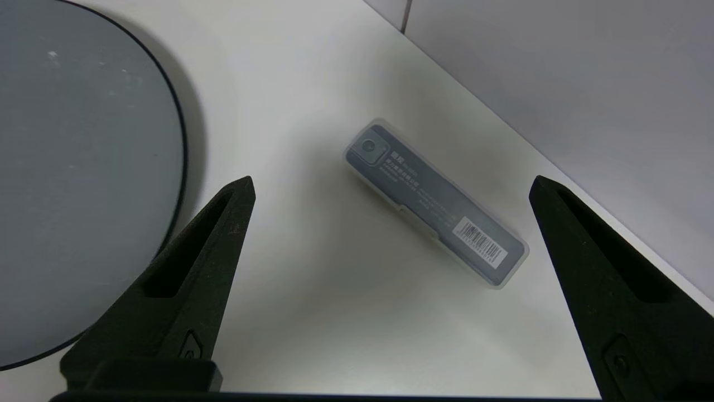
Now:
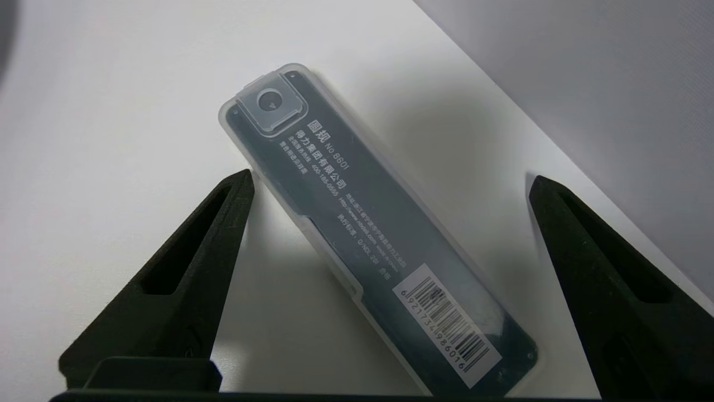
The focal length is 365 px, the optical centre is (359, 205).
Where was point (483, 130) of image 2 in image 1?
[479, 131]
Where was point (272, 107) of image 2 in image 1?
[370, 149]
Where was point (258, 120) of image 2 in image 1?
[365, 158]
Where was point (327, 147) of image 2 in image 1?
[404, 165]
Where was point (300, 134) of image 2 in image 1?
[388, 161]
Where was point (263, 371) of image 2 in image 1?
[389, 283]
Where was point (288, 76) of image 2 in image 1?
[373, 128]
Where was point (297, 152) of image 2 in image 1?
[389, 171]
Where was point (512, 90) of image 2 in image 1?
[494, 105]
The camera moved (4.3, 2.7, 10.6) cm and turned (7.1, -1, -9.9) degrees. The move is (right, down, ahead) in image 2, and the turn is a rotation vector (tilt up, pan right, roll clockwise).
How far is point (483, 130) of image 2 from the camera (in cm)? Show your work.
In image 1: (479, 131)
Lens distortion: small
Without the rotation = (479, 131) rotated by (-7.1, 1, 9.9) degrees = (491, 199)
Parallax in y = 199 - 130 = 69 px
Pixels from centre = 199 - 205 = -6 px
Depth = (focal length * move down - pixels from centre * move ahead) / parallax = (365 * 2.7 - (-6) * 10.6) / 69 = (985.5 - (-63.6)) / 69 = 1049.1 / 69 = 15.2 cm
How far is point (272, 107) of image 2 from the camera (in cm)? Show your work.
In image 1: (370, 149)
Lens distortion: small
Without the rotation = (370, 149) rotated by (-7.1, 1, 9.9) degrees = (382, 198)
Parallax in x = 382 - 272 = 110 px
Pixels from centre = 382 - 359 = 23 px
Depth = (focal length * move right - pixels from centre * move ahead) / parallax = (365 * 4.3 - 23 * 10.6) / 110 = (1569.5 - 243.8) / 110 = 1325.7 / 110 = 12.1 cm
